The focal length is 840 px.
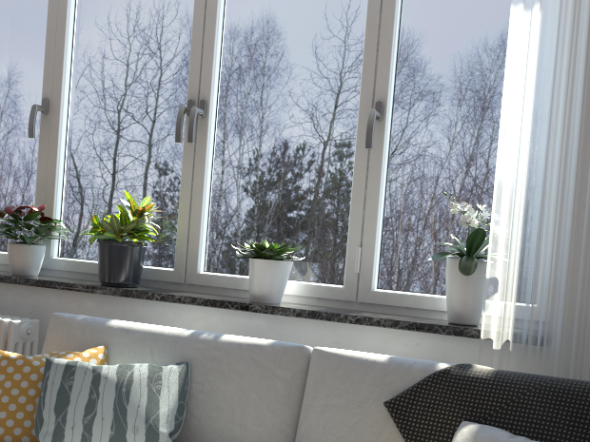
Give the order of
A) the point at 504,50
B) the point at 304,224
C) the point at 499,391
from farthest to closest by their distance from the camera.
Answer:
the point at 304,224 > the point at 504,50 > the point at 499,391

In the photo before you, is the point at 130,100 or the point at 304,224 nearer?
the point at 304,224

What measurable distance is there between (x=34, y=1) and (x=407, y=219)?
80.3 inches

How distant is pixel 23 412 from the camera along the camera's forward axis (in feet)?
8.73

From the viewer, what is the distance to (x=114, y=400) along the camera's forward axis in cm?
255

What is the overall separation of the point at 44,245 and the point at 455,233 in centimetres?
177

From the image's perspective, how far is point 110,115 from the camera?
374cm

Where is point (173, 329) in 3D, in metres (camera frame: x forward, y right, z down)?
(2.87, -0.41, 0.37)

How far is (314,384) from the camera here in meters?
2.56

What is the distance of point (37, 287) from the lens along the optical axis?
11.6 ft

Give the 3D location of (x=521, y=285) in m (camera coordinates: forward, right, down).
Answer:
(2.57, 0.70, 0.20)

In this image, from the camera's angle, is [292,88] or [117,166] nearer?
[292,88]

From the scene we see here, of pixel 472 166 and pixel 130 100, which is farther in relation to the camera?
pixel 130 100

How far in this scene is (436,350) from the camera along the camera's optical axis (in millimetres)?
2758

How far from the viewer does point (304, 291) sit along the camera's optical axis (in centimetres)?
323

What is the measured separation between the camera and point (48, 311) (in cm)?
350

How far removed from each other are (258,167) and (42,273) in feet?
3.77

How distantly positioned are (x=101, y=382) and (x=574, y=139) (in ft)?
5.30

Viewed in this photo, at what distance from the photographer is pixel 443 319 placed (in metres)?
2.98

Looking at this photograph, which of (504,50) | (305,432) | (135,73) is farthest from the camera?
(135,73)

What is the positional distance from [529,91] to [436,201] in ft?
1.93

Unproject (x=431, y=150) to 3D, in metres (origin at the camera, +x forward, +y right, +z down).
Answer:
(3.08, 0.50, -0.26)

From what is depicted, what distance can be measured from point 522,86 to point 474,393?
96 cm
